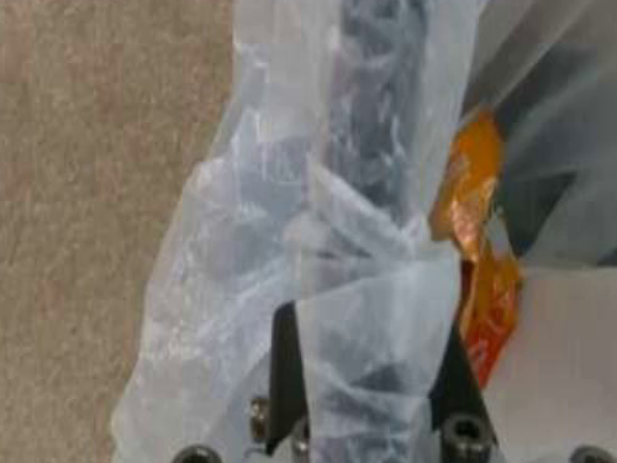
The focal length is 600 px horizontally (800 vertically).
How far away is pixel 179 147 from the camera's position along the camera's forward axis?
35.8 centimetres

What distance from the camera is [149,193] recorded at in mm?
349

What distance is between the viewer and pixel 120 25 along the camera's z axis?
0.377 meters

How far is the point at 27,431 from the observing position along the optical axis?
308 millimetres

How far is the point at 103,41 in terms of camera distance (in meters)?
0.373

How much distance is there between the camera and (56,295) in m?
0.328

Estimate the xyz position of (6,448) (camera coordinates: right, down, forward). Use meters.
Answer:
(-0.158, 0.085, 0.305)

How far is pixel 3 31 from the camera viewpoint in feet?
1.211

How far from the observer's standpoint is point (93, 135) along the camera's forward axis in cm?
35.5

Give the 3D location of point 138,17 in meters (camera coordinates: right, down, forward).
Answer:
(-0.106, -0.099, 0.379)

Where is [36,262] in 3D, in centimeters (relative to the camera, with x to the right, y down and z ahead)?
(-15.2, 1.3, 33.3)

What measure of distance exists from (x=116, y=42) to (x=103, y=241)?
97 millimetres

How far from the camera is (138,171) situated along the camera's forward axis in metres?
0.352

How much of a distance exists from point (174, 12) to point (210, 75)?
0.132 ft
